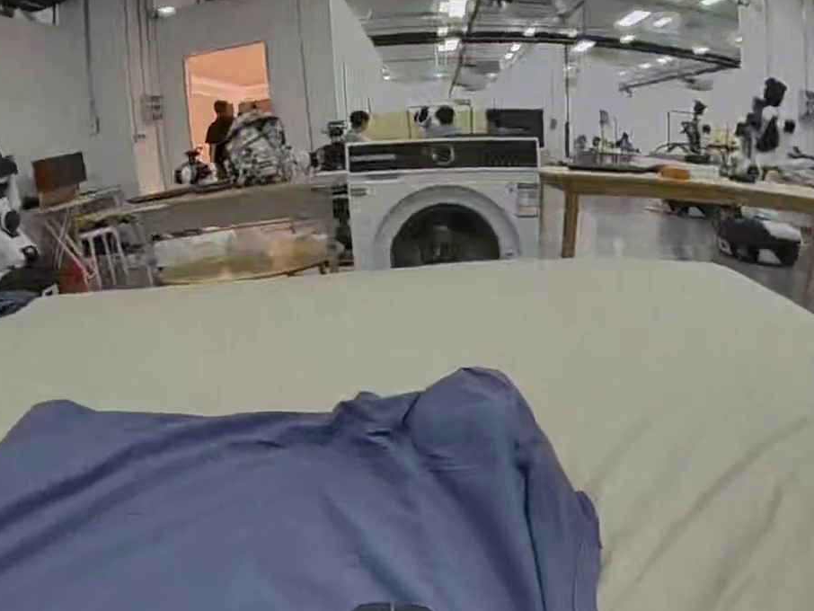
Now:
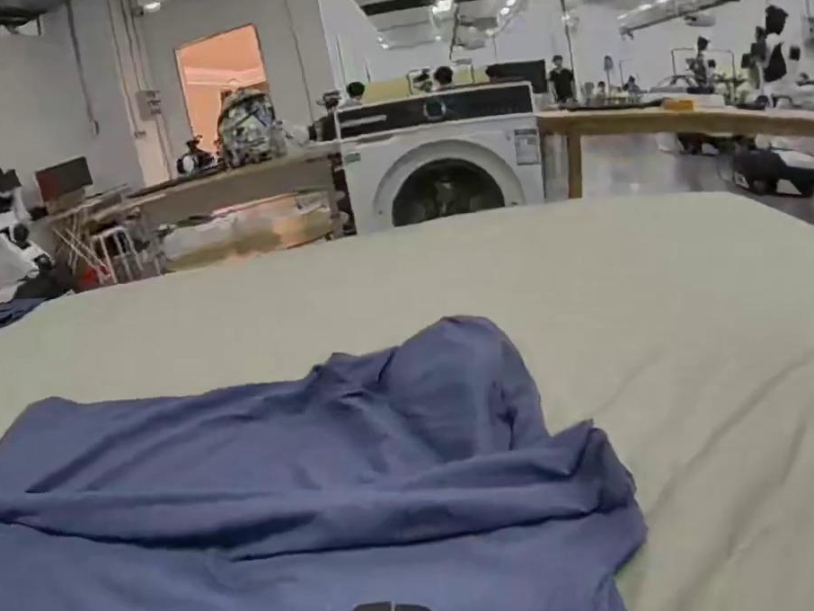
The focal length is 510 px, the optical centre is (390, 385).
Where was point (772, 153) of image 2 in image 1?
[757, 222]
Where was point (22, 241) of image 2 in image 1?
[11, 229]
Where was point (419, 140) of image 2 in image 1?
[425, 182]
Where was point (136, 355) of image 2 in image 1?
[144, 367]
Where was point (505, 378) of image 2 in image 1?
[520, 430]
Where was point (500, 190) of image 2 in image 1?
[497, 240]
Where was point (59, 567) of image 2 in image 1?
[81, 575]
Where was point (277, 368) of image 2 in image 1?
[297, 399]
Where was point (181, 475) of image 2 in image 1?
[206, 495]
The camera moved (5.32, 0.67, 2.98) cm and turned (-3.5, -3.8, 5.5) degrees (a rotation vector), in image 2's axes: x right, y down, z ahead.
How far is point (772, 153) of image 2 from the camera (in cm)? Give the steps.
In image 1: (757, 222)
Lens distortion: too large to triangulate
Estimated depth ~ 297.5 cm
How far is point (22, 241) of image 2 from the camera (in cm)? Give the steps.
In image 1: (11, 229)
Lens distortion: too large to triangulate
Estimated depth ~ 324.5 cm
